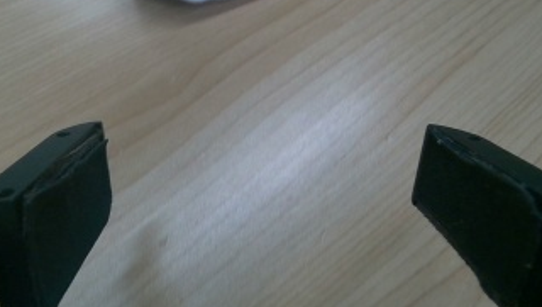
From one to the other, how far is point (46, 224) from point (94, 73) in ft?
0.341

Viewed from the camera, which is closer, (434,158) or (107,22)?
(434,158)

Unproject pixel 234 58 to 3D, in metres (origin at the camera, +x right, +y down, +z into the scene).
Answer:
(-0.017, -0.043, 0.164)

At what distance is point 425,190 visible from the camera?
0.327 feet

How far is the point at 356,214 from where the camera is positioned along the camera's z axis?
0.455ft

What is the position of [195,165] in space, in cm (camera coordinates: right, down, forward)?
(-2.9, 0.5, 13.9)

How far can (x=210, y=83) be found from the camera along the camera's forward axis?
157 millimetres

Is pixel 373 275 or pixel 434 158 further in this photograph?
pixel 373 275

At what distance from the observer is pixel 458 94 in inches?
6.72

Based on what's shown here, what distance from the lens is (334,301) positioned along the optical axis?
124 mm

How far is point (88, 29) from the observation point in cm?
16.2

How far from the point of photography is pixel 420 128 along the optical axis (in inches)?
6.30

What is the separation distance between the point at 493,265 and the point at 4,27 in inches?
7.94

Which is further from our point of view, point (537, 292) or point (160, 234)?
point (160, 234)

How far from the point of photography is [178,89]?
15.4cm

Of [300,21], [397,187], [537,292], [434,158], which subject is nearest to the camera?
[537,292]

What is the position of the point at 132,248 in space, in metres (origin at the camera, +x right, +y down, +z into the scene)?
(-0.047, 0.033, 0.122)

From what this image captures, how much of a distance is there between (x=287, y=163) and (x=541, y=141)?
0.359ft

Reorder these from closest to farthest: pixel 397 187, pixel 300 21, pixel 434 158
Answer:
pixel 434 158
pixel 397 187
pixel 300 21

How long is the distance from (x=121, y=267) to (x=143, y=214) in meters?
0.019

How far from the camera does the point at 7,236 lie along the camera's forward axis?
0.060 m

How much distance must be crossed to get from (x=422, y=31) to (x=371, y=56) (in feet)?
0.110
